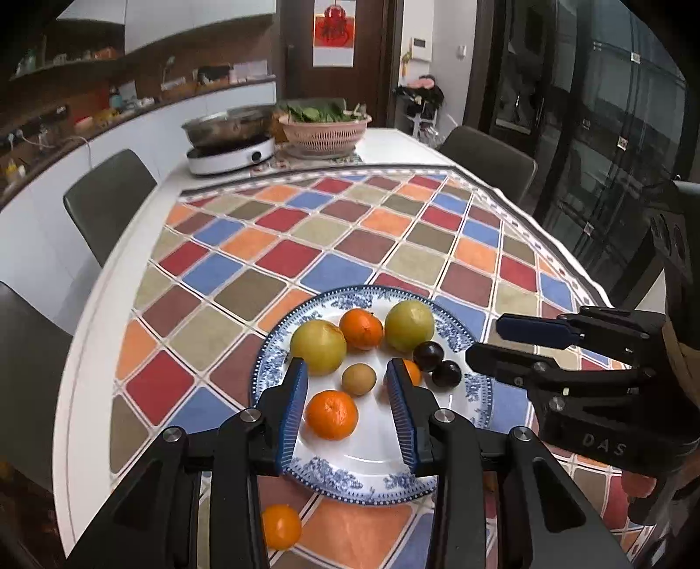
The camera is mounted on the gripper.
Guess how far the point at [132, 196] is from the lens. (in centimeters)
57.1

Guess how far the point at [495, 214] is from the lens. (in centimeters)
47.9

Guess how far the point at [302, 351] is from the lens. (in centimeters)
21.1

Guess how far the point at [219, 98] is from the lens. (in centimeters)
120.5

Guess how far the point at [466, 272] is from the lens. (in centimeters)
34.5

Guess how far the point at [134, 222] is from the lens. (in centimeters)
43.6

